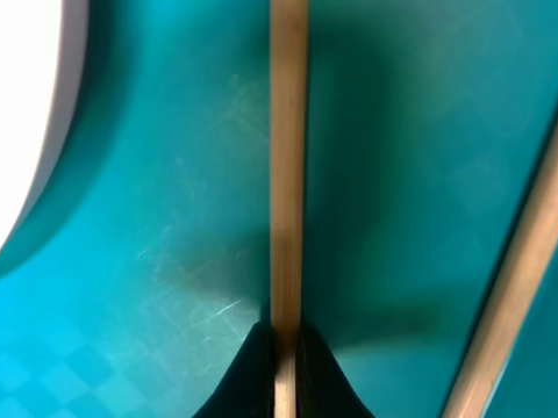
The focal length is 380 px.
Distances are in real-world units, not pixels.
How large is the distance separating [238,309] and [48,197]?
0.055 m

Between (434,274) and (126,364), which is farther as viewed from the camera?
(126,364)

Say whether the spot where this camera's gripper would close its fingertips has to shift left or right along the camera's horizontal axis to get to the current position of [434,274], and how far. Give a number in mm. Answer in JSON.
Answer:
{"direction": "right", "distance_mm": 35}

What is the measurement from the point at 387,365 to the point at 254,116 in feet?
0.233

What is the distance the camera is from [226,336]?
0.100m

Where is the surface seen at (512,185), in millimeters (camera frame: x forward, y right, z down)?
(77, 49, -5)

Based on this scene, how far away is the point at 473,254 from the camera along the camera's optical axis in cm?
8.4

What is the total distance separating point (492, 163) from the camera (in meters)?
0.077

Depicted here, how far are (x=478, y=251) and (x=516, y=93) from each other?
3.4 cm

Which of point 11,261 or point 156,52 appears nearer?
point 156,52

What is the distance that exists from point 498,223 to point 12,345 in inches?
5.33

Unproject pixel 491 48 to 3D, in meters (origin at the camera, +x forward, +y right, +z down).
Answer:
(0.071, 0.041, -0.031)

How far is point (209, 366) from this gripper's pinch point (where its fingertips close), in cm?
2.4

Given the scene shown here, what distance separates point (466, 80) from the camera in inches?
2.88

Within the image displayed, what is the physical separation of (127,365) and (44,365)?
2.7 centimetres

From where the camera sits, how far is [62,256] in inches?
3.89

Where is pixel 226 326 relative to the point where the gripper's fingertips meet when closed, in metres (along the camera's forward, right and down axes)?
(0.005, -0.015, -0.003)

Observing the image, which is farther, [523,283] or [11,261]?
[11,261]

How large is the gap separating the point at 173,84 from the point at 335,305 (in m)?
0.064

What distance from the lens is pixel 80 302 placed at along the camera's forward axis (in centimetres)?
10.3

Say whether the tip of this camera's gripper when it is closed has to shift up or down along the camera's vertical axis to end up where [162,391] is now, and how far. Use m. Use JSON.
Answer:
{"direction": "down", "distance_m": 0.019}

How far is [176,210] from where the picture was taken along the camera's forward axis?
0.090 meters

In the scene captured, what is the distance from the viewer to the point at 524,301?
0.082 m

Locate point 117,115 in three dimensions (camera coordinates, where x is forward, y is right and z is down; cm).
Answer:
(8.5, -3.6, -2.1)

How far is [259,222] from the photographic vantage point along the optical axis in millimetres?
88
